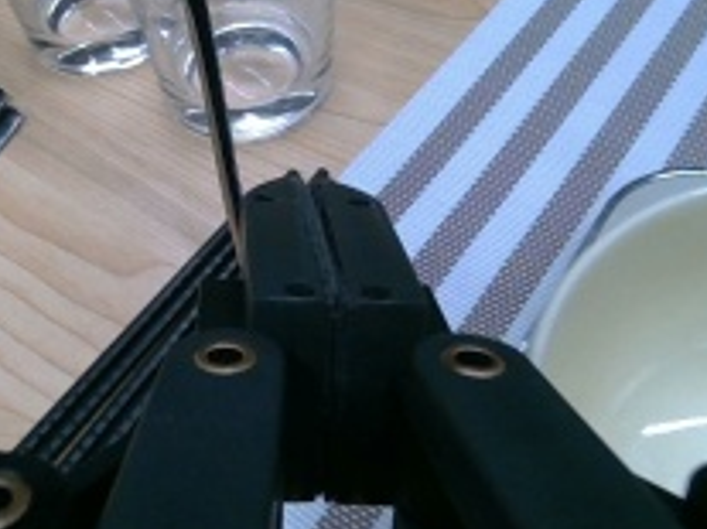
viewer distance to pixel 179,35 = 22.1 cm
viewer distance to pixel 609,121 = 26.1 cm
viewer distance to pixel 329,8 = 23.5 cm
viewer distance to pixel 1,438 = 19.7 cm
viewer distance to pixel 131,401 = 20.1 cm
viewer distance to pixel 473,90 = 27.1 cm
